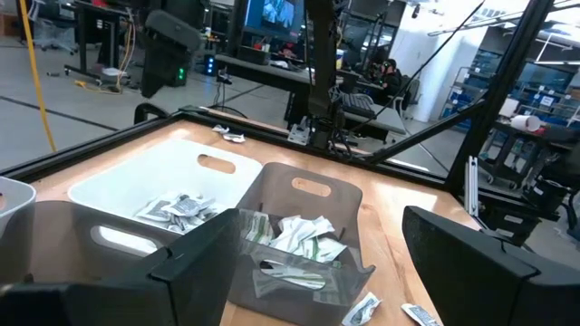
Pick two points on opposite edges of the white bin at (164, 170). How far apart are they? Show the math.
Physical size ~ 21.4 cm
Edge pixels: (71, 188), (261, 167)
Size in the image = sqrt((261 - 71)**2 + (188 - 167)**2) = 191 px
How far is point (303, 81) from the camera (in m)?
1.129
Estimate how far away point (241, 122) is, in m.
0.827
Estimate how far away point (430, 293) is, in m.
0.088
